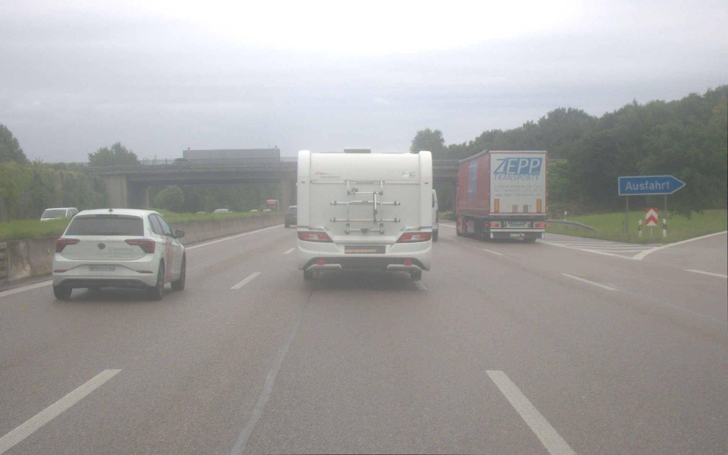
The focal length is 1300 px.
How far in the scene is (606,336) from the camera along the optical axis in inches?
622

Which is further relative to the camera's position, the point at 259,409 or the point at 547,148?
the point at 547,148

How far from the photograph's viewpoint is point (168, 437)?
8.60 meters

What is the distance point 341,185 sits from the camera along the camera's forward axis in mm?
22162

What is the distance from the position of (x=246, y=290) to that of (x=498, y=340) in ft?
30.3

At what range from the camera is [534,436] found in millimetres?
8780

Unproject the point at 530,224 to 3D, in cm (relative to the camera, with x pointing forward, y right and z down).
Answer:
(5465, 709, 5)

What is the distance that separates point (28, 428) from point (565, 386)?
4576mm

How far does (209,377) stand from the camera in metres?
11.6

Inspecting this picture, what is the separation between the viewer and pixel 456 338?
14897 millimetres

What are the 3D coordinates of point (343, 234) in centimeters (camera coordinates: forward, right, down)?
(2216, -31, 19)

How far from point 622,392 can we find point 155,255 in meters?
9.90

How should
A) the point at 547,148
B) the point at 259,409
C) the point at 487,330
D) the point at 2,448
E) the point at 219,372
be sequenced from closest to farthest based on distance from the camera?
the point at 2,448
the point at 259,409
the point at 219,372
the point at 487,330
the point at 547,148

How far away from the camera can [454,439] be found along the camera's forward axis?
8.55 m

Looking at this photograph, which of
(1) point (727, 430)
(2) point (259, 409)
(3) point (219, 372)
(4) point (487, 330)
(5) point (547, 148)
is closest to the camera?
(1) point (727, 430)

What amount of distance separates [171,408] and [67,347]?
457 cm

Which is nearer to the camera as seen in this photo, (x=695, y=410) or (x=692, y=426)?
(x=692, y=426)

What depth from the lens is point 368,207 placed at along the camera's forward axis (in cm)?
2217

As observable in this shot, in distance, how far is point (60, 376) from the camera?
11568 mm

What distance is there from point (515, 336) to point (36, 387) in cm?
656

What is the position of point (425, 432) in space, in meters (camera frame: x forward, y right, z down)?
(8.83, 0.43, 1.42)

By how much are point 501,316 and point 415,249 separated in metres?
4.14

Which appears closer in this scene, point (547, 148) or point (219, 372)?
point (219, 372)
